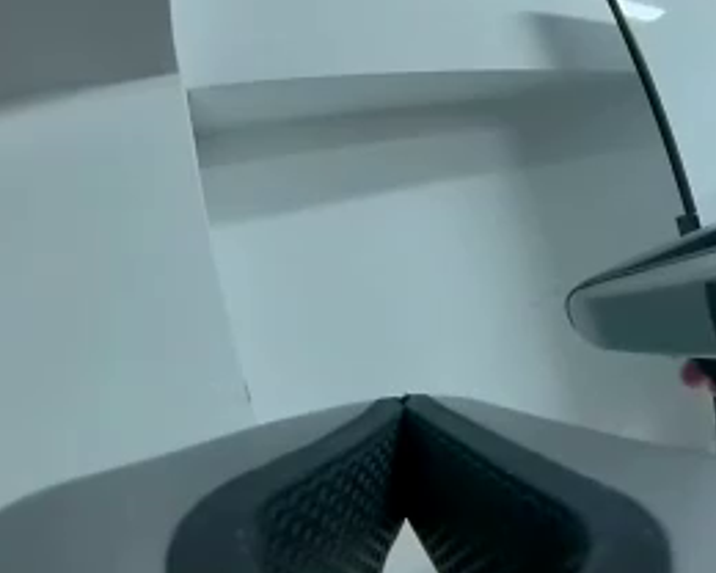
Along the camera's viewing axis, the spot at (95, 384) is 407 millimeters out.
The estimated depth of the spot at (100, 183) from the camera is 412 millimeters.
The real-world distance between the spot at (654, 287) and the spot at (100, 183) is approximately 493 millimeters.
